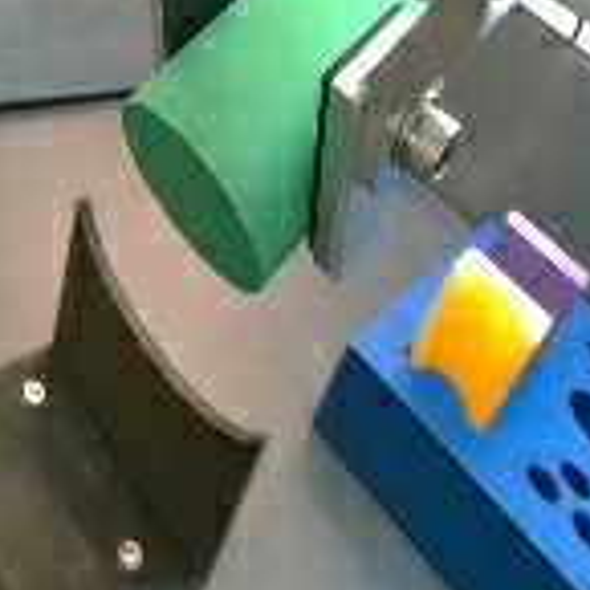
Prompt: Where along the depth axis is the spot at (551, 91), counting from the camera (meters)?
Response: 0.577

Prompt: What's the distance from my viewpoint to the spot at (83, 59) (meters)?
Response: 0.473

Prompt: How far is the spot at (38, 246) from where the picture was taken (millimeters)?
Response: 362

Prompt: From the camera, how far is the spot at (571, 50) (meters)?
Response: 0.569

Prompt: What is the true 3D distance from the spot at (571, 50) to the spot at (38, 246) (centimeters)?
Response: 46.3

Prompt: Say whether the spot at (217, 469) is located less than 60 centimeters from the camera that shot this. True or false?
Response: True

